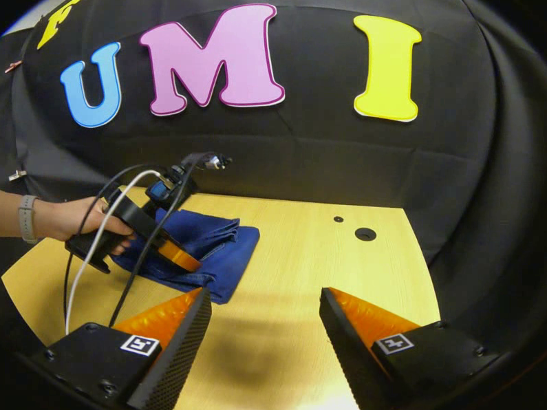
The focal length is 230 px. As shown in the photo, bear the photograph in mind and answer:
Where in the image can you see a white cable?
(84, 263)

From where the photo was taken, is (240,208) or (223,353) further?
(240,208)

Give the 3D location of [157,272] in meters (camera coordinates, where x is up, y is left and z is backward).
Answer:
(-0.165, 0.243, -0.402)

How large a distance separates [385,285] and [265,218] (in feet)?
1.204

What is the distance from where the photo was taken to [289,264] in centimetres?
46.0

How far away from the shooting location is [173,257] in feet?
1.114

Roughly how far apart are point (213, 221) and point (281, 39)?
52.6 cm

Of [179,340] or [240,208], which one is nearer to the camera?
[179,340]

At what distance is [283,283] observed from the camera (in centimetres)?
41.4

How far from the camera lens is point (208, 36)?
1.115ft

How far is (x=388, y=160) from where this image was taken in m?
0.488

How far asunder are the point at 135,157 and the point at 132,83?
0.971 ft

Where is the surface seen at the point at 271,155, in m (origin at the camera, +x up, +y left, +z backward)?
(0.145, 0.004, -0.561)

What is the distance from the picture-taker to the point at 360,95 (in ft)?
1.290

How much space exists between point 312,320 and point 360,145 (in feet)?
1.440

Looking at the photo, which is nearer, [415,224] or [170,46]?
[170,46]

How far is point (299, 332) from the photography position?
0.314 m

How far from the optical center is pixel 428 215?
54.4 cm
